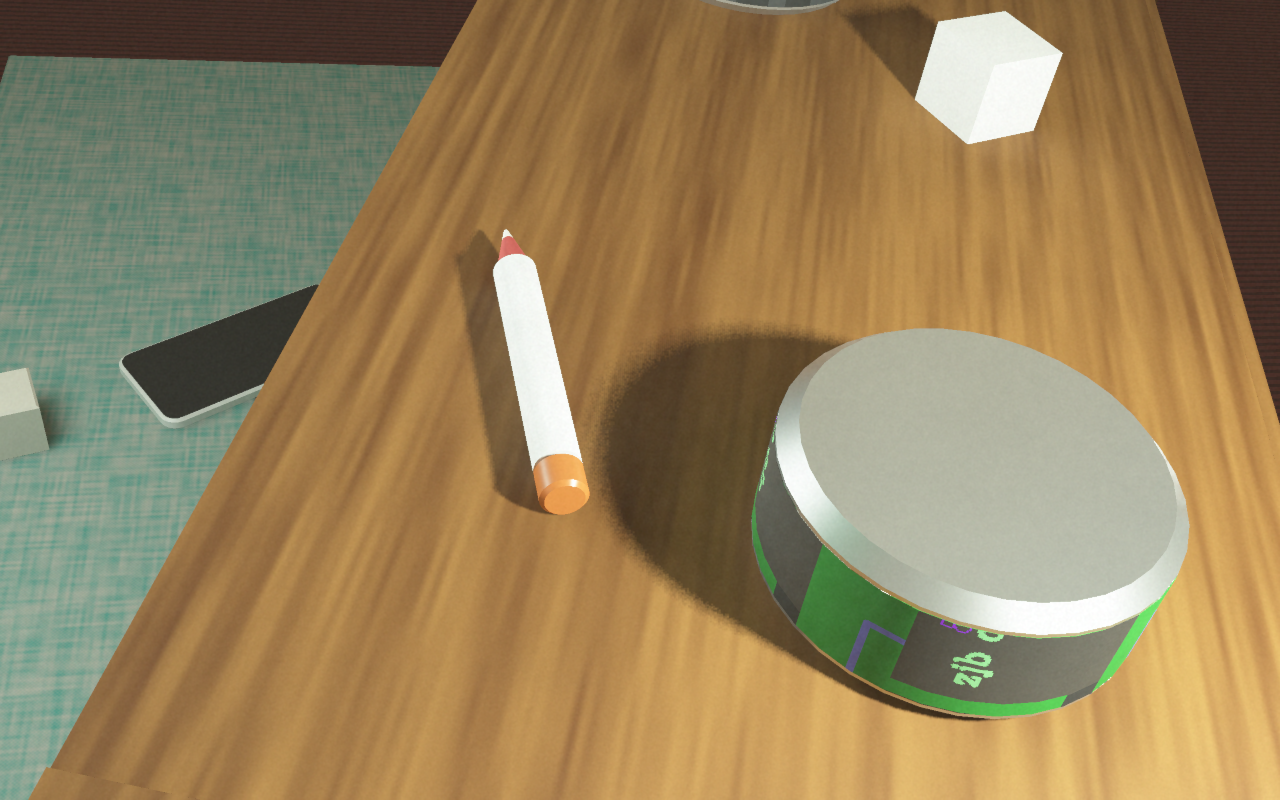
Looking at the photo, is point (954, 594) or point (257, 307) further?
point (257, 307)

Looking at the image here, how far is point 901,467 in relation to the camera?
0.265 m

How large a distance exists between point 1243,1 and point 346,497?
4192mm

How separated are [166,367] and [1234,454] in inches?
27.27

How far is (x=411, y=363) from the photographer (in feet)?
1.050

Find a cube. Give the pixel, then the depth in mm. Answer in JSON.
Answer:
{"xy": [987, 76], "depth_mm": 414}

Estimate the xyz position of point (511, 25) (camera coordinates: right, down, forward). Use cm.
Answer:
(-4.3, -12.5, 44.8)

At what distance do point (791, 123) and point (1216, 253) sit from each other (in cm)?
13.4

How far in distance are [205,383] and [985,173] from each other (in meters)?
0.583

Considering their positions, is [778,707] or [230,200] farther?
[230,200]

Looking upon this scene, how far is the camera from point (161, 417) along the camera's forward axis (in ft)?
2.718

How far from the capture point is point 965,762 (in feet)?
0.846

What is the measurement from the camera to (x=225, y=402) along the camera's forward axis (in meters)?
0.845

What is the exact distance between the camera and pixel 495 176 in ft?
1.253

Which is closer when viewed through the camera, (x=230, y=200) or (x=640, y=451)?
(x=640, y=451)

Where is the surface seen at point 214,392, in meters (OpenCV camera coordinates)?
(-0.269, -0.005, 0.848)

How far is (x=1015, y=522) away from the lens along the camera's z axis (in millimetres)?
257

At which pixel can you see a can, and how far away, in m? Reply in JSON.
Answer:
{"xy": [965, 522], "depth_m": 0.256}

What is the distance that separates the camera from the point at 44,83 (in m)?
1.092
